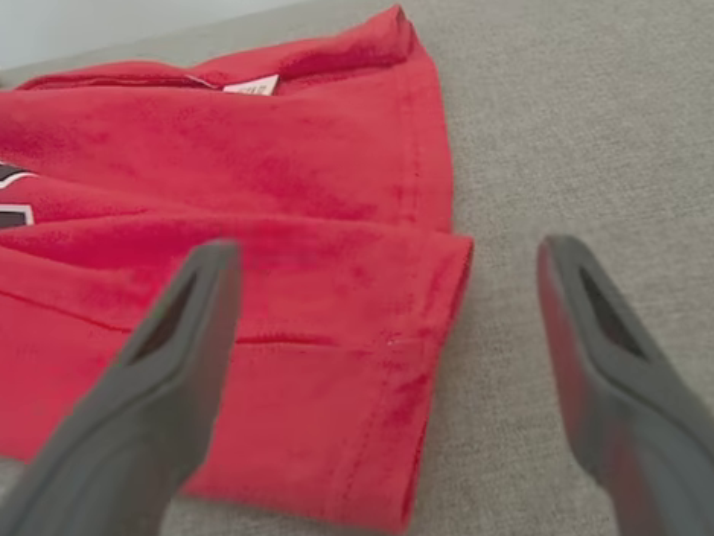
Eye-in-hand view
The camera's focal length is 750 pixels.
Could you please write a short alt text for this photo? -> A red garment lies on a grey textured surface between two grey gripper fingers.
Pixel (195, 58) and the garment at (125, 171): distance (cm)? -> 12.5
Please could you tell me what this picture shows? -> It shows a gripper's view of a red fabric garment lying loosely folded on a grey woven-looking surface.
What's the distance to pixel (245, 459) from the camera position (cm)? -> 18.6
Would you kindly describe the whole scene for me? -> A red piece of clothing with visible seams and a small pale tag is spread, somewhat folded, on a grey fabric-like surface. Part of a black and white design shows at the left edge. Two blurry grey gripper fingers reach in from the lower left and lower right.
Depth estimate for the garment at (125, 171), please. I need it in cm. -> 29.1
